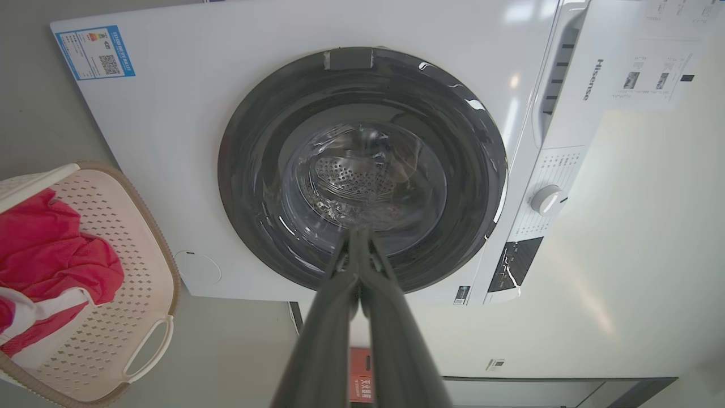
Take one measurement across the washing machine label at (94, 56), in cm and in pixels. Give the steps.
Actual size ≈ 7.2 cm
Edges: (91, 28), (98, 78)
Size in the image = √((98 - 91)² + (78 - 28)²) = 50 px
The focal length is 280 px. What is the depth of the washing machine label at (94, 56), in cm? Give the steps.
Distance from the camera = focal length · actual size / size in the image = 280 · 7.2 / 50 = 40.3 cm
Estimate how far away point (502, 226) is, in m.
0.545
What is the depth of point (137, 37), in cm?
39.2
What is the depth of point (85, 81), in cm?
43.0
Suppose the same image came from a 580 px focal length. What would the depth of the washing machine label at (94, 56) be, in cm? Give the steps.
Distance from the camera = focal length · actual size / size in the image = 580 · 7.2 / 50 = 83.5 cm
